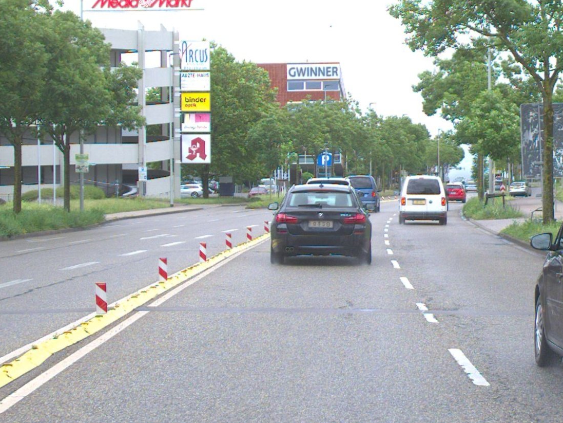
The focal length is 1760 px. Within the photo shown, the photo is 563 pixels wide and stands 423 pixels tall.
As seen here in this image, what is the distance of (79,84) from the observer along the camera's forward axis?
6408 cm

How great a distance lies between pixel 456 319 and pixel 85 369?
6300 mm

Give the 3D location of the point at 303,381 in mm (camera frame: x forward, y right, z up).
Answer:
(13158, 166, -1261)

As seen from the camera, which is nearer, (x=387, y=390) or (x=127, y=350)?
(x=387, y=390)

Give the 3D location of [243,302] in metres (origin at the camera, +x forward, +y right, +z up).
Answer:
(21.29, -0.46, -1.10)

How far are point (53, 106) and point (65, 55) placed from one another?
22.2 feet

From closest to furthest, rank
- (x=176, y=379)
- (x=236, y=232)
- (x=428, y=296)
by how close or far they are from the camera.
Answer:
(x=176, y=379)
(x=428, y=296)
(x=236, y=232)

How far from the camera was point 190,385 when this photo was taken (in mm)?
12852

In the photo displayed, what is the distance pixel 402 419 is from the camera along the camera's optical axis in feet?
36.7

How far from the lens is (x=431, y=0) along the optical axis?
46.8m

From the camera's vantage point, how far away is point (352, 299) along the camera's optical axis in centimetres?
2202

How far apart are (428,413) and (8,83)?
4872 centimetres

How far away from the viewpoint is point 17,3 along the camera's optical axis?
56981mm

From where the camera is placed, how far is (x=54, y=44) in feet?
184

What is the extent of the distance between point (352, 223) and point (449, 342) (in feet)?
46.4

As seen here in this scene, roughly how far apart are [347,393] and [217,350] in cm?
315

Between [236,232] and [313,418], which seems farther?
[236,232]

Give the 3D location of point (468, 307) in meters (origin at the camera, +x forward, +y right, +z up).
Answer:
(21.16, 2.26, -1.14)

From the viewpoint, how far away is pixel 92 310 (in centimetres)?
2032

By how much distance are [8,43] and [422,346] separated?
42577 mm

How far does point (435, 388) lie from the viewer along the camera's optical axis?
13.0m

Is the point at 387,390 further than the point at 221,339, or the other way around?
the point at 221,339

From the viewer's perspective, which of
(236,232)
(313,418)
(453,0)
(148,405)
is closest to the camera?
(313,418)
